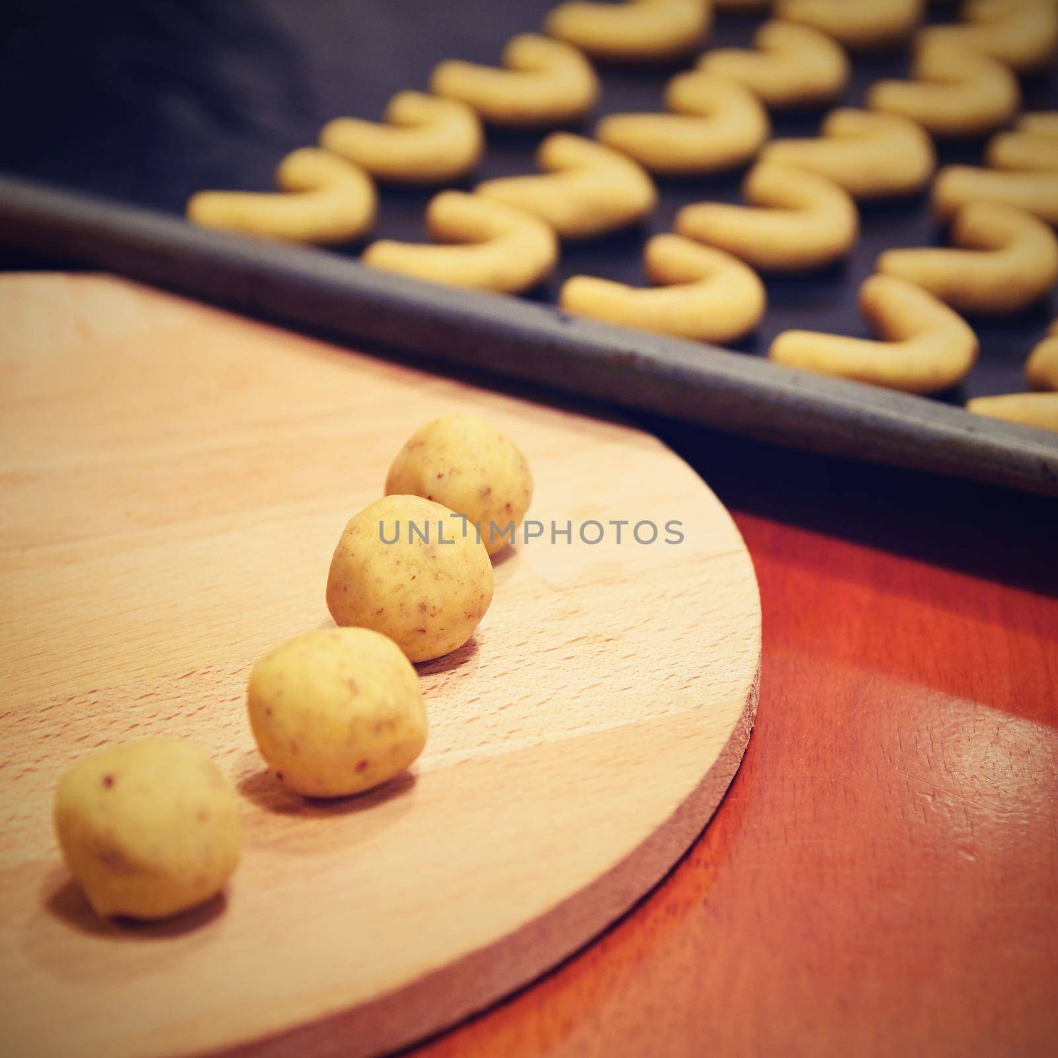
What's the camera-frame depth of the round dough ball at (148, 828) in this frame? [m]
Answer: ~0.234 m
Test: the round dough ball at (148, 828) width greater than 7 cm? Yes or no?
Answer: no
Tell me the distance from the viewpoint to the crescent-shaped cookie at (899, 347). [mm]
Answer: ~368 mm
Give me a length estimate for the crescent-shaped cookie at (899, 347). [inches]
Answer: ~2.0 in
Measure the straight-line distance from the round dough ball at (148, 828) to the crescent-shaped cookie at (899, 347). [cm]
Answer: ~22.0 cm
